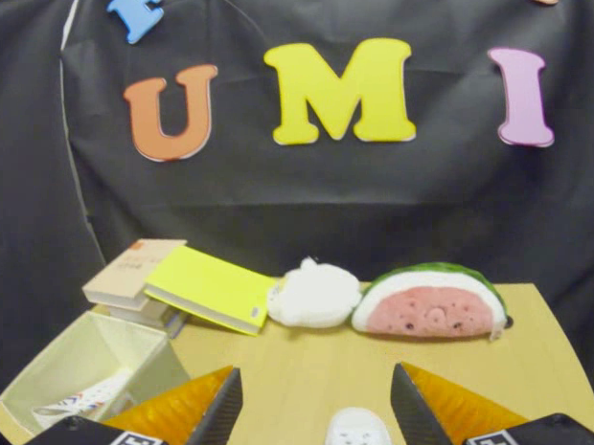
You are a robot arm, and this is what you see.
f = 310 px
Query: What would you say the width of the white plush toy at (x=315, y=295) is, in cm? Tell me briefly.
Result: roughly 15.3 centimeters
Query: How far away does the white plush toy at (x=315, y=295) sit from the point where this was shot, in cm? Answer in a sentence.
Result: Its depth is about 56.7 centimeters.
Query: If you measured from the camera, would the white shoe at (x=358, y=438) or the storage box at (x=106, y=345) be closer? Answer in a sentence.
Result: It looks like the white shoe is nearer.
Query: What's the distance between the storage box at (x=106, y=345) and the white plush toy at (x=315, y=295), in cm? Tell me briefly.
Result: Looks like 41.6 centimeters.
